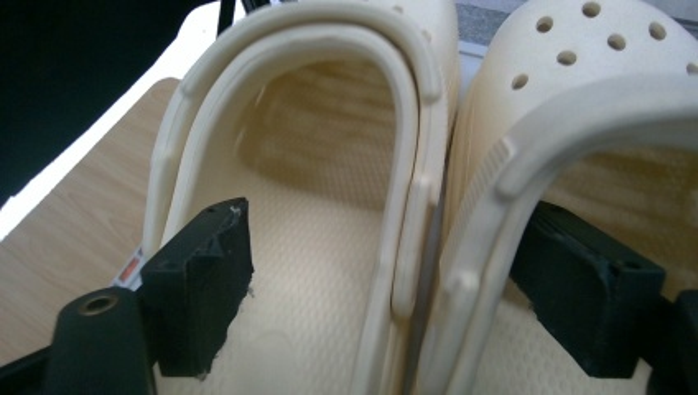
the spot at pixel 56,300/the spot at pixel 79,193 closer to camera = the spot at pixel 56,300
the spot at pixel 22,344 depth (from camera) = 34.3 centimeters
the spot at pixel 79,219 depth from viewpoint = 40.5 centimeters
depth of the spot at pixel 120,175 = 42.6 centimeters
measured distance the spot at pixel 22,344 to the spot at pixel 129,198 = 16.8 centimeters
